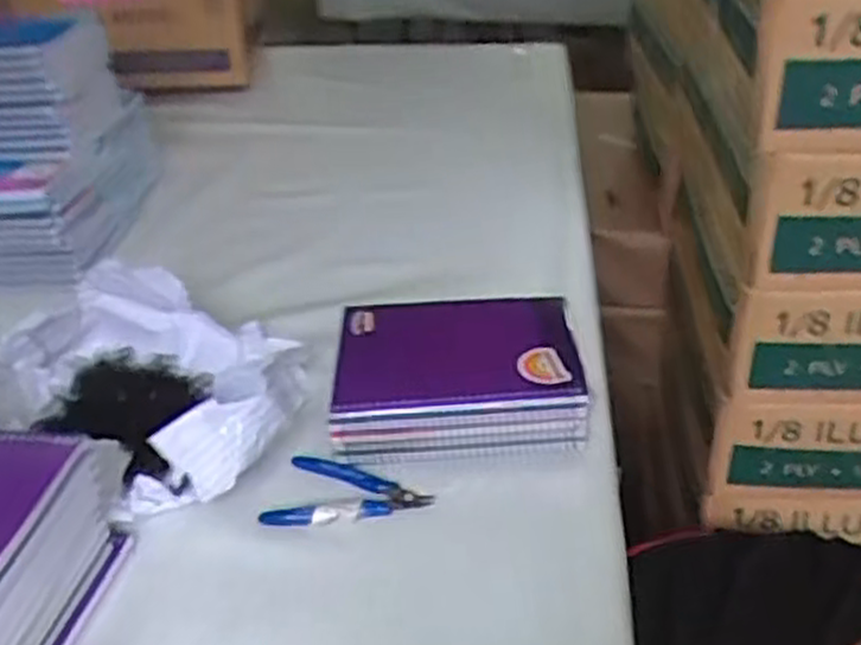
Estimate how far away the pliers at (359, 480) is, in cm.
65.6
